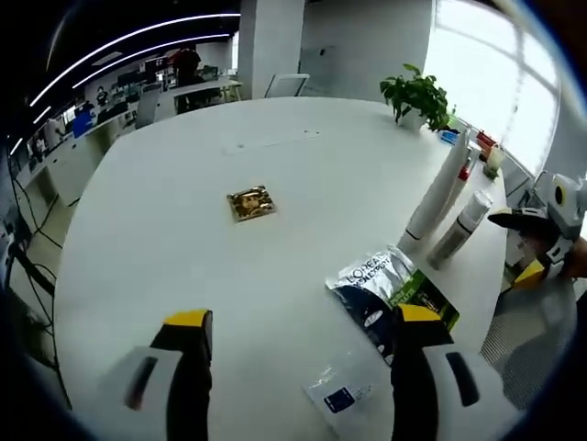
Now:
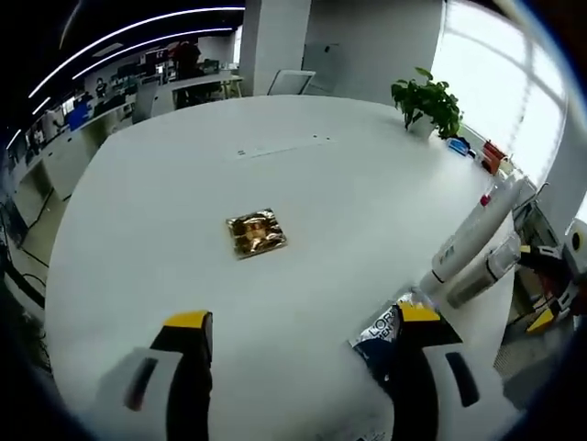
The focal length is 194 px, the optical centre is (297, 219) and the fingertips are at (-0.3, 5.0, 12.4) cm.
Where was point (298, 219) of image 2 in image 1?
[289, 197]
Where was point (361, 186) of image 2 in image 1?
[347, 170]
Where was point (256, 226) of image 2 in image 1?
[251, 198]
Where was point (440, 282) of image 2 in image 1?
[415, 239]
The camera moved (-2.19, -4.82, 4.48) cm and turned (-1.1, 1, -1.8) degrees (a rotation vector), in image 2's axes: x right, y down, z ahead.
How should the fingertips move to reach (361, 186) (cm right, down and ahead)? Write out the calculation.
Same point in image 1: (347, 170)
Lens distortion: too large to triangulate
Depth ≈ 33.8 cm
Right of the camera ≈ 11.8 cm
Down from the camera ≈ -5.9 cm
From the fingertips = (right, down, depth) - fingertips = (11.8, -5.9, 33.8) - (-0.3, 5.0, 12.4) = (12.1, -10.9, 21.4) cm
Between the fingers? no
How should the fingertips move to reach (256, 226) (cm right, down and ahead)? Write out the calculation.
Same point in image 1: (251, 198)
Lens distortion: small
Corrected for the turn = (251, 198) rotated by (1.1, -1, 1.8) degrees = (248, 193)
Parallax in y = 193 - 226 = -33 px
Pixels from centre = 193 - 219 = -26 px
Depth = (focal length × move down - pixels from centre × move ahead) / parallax = (194 × (-4.82) - (-26) × 4.48) / (-33) = (-935.08 - (-116.48)) / (-33) = -818.6 / (-33) = 24.8 cm
Right of the camera = (x - centre x) × depth / focal length = (256 - 297) × 24.8 / 194 = -5.2 cm
Down from the camera = (y - centre y) × depth / focal length = (226 - 219) × 24.8 / 194 = 0.9 cm
From the fingertips = (right, down, depth) - fingertips = (-5.2, 0.9, 24.8) - (-0.3, 5.0, 12.4) = (-4.9, -4.1, 12.4) cm
Between the fingers? no
